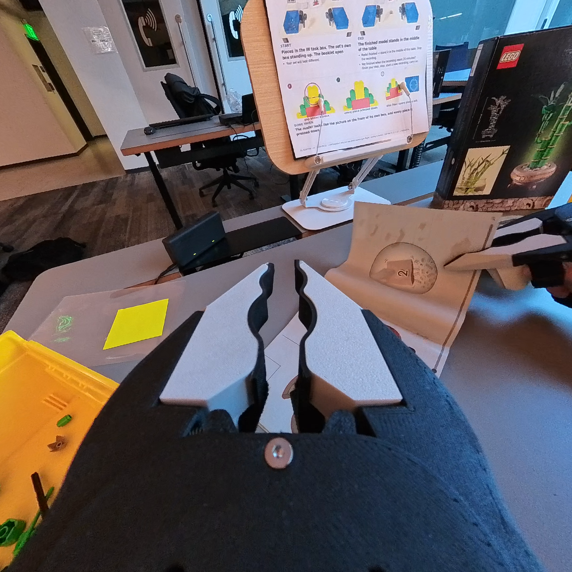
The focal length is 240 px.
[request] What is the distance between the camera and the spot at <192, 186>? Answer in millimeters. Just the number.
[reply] 3039
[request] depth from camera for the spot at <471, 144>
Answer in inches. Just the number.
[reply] 16.9
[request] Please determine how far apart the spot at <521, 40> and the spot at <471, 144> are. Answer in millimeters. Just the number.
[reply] 130
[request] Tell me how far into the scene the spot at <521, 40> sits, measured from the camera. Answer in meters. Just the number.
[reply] 0.342
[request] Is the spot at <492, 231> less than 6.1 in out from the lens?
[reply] No.
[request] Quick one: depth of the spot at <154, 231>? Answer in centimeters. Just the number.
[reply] 220.7
